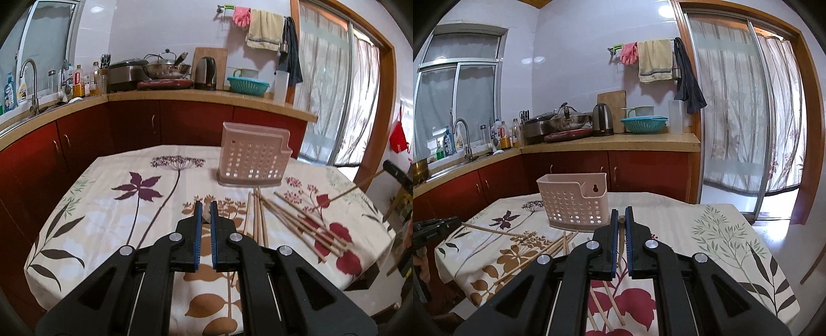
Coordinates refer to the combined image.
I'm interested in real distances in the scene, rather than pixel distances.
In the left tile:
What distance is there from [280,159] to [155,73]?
849mm

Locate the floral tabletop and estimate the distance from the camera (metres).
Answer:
(109, 207), 0.287 metres

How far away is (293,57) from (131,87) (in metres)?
1.149

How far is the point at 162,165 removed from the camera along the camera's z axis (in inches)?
17.94

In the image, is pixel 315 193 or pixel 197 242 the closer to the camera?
pixel 197 242

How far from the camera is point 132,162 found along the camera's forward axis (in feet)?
1.493

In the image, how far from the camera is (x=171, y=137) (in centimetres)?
79.1

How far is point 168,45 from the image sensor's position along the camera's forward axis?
3.278 ft

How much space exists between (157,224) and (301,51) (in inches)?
66.95

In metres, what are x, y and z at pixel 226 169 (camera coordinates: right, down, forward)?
(0.048, 0.006, 0.376)

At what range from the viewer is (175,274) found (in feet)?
0.626

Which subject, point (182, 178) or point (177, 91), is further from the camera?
point (177, 91)

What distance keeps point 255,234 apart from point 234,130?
210 mm

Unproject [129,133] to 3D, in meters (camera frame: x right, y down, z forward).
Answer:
(-0.442, -0.189, 0.823)

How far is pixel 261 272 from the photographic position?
4.9 centimetres

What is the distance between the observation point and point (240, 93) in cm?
88.3

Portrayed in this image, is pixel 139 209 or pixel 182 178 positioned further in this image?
pixel 182 178

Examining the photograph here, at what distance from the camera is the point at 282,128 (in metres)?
0.668
